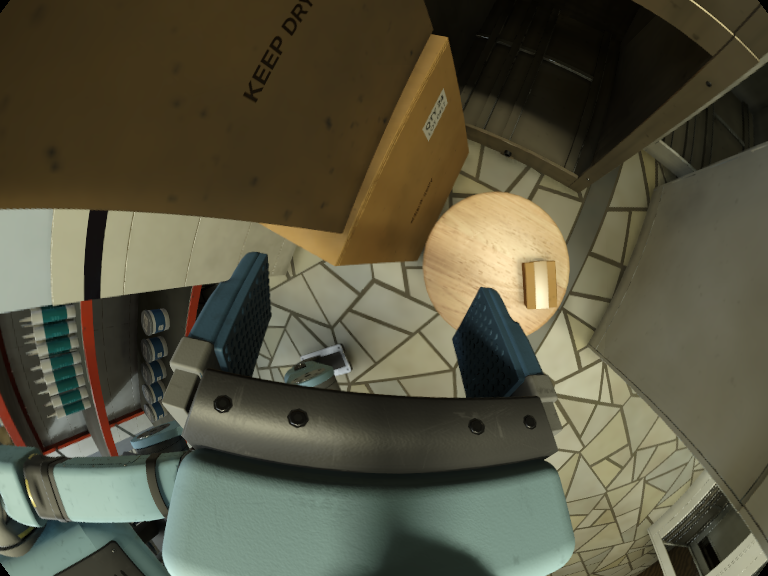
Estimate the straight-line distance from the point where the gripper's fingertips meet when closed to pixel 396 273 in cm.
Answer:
90.7

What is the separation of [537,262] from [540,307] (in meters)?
0.08

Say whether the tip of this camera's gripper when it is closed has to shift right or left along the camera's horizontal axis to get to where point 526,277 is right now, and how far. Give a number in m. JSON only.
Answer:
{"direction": "right", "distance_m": 0.249}

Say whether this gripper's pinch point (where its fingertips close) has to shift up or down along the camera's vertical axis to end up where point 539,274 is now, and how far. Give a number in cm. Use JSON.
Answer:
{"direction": "up", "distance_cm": 3.0}

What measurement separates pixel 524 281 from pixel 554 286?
0.06 metres

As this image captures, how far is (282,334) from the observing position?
4.079 ft

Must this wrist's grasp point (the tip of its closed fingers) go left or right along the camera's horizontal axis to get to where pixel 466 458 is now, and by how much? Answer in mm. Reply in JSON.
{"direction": "right", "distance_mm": 25}

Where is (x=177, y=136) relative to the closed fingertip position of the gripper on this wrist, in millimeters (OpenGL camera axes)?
(-134, 109, -7)

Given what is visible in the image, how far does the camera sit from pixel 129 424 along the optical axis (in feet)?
4.92

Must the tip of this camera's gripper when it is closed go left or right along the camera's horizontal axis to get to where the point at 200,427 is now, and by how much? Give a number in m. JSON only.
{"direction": "left", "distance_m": 0.034}

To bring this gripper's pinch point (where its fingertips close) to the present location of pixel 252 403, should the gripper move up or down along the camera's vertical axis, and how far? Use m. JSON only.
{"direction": "down", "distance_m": 0.020}

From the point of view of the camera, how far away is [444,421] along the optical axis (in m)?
0.06

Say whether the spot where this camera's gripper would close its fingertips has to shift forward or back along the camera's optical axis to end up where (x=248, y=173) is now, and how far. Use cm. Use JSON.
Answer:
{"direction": "forward", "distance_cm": 8.5}

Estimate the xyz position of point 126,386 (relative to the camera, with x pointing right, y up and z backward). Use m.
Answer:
(-1.928, -0.738, -1.418)

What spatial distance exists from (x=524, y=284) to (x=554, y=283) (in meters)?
0.06

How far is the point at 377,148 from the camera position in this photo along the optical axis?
1.307 feet

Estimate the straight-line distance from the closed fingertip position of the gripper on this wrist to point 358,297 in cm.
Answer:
97.0

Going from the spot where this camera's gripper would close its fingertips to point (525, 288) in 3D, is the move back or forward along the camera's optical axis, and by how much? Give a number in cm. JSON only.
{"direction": "forward", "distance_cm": 32.4}

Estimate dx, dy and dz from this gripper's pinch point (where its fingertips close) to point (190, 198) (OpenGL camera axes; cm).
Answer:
(-14.1, 7.4, -4.2)

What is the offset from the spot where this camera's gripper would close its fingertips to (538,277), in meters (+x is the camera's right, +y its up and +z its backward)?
(0.270, 0.024, -0.306)
